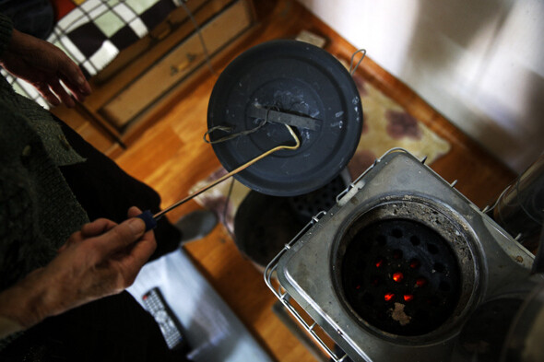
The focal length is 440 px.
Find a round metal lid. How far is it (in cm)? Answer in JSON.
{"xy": [287, 98], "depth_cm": 66.9}
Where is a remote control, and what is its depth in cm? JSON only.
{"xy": [165, 320], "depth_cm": 110.1}
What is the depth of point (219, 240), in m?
1.219
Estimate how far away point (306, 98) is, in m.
0.666
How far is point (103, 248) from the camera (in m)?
0.540
